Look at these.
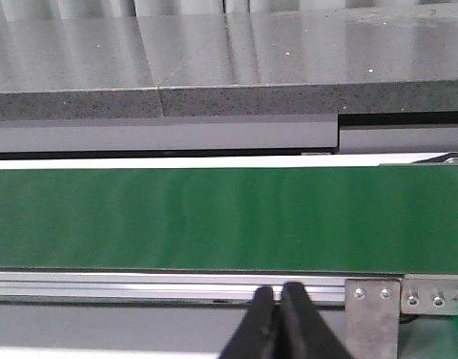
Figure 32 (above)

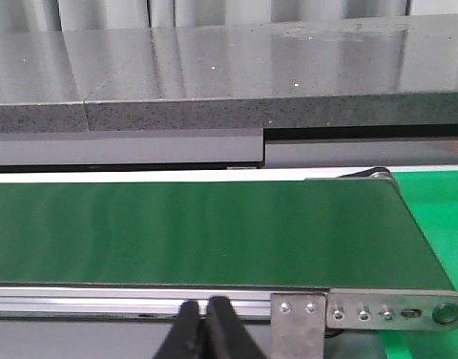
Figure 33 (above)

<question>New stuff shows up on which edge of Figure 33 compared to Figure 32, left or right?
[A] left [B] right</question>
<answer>B</answer>
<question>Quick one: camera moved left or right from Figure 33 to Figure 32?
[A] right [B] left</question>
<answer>B</answer>
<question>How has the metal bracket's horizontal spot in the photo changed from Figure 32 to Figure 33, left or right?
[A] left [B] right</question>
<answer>A</answer>
